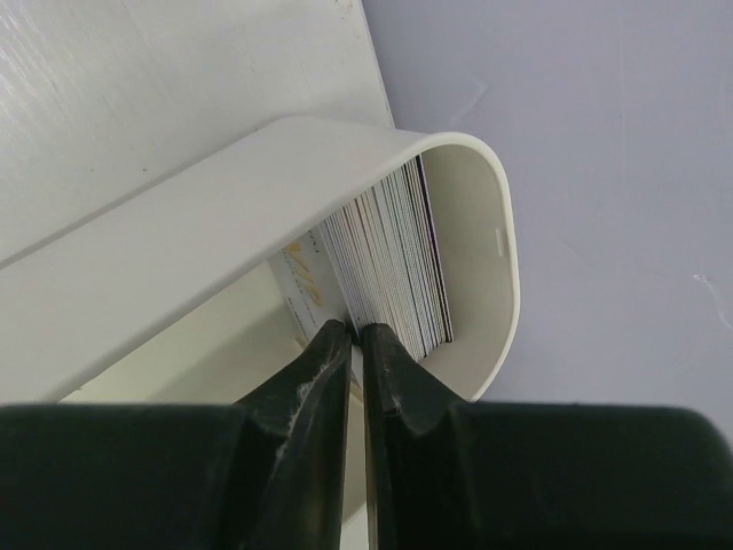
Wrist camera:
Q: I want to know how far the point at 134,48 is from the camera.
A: ~13 cm
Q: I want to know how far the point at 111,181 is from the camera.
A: ~14 cm
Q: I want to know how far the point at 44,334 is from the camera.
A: ~9 cm
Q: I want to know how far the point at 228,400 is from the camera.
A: ~19 cm
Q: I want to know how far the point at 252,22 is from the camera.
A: ~15 cm
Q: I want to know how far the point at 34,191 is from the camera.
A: ~13 cm
